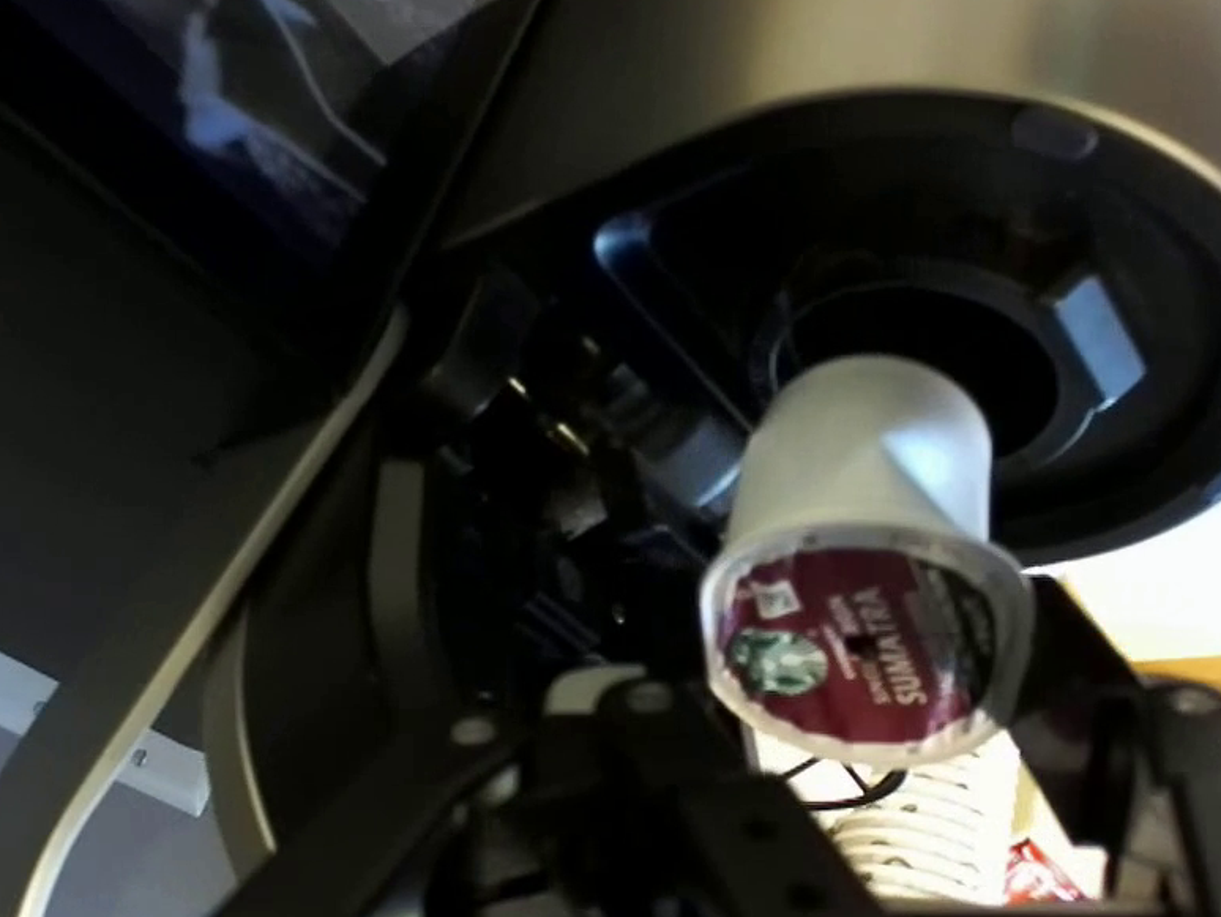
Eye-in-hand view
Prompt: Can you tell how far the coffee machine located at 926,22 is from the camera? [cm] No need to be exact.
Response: Roughly 15 centimeters from the viewpoint.

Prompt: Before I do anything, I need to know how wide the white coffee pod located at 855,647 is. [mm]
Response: The white coffee pod located at 855,647: about 43 millimeters.

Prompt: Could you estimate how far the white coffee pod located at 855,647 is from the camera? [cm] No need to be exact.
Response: Roughly 16 centimeters from the viewpoint.

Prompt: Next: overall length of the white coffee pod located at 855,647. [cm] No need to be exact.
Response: It comes to about 6 centimeters.

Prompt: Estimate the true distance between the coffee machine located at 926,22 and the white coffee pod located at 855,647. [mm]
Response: About 85 millimeters, straight-line.

